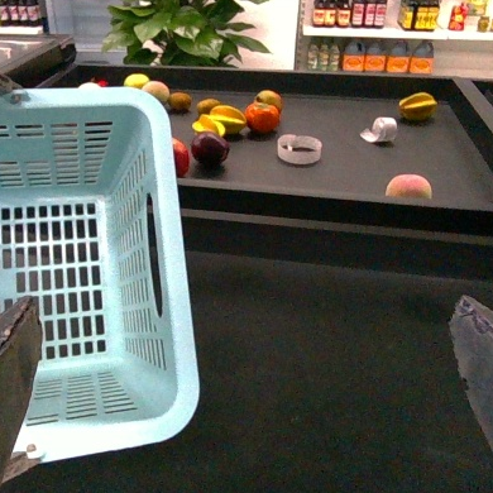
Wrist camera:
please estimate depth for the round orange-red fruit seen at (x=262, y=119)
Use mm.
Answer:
1258
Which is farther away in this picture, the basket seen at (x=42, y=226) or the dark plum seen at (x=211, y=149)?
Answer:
dark plum
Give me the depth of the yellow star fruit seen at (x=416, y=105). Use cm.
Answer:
130.7
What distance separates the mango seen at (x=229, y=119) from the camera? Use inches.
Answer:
49.3
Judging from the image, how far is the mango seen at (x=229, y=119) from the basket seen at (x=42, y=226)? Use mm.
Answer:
758
